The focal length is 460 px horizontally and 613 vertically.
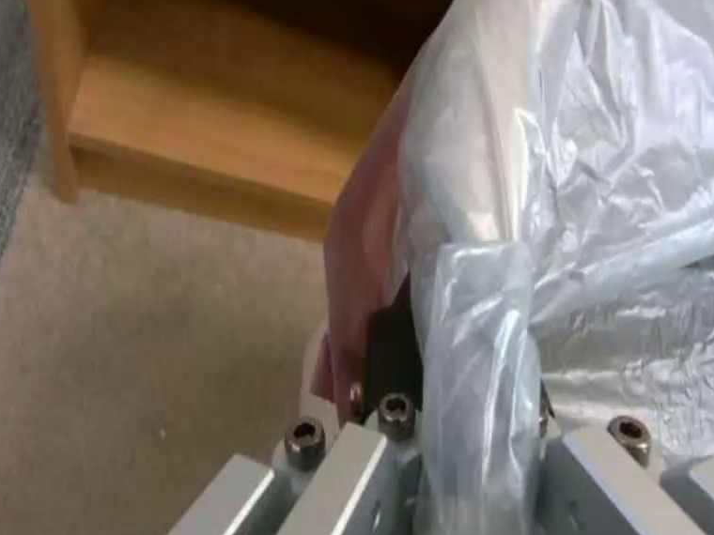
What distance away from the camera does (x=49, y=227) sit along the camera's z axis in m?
0.412

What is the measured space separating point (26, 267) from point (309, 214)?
239 millimetres

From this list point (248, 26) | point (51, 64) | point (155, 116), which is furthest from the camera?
point (248, 26)

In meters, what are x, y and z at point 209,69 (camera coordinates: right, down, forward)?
(-0.144, -0.145, 0.465)

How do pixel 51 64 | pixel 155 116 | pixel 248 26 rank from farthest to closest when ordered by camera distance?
pixel 248 26 → pixel 155 116 → pixel 51 64

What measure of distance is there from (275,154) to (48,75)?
0.585 feet

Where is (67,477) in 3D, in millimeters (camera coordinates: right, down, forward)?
(-209, 114, 342)

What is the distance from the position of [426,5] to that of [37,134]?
0.476 m

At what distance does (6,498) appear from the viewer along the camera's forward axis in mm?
325

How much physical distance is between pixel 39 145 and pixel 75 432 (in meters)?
0.209

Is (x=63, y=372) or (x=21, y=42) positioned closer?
(x=63, y=372)

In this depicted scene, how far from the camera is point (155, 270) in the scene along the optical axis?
1.410ft

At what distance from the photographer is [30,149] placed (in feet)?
1.424

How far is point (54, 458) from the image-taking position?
1.131 feet

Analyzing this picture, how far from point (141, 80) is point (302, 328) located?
22.2cm

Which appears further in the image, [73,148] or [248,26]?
[248,26]

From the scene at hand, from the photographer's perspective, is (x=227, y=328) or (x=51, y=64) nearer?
(x=51, y=64)

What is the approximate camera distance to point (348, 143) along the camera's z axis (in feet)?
1.629

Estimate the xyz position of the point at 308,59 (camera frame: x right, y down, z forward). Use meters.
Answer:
(-0.054, -0.177, 0.531)

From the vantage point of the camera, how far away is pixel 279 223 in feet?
1.576

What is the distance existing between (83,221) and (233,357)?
0.522 ft

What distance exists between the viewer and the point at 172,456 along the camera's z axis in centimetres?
37.0

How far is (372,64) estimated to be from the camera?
57.5 centimetres
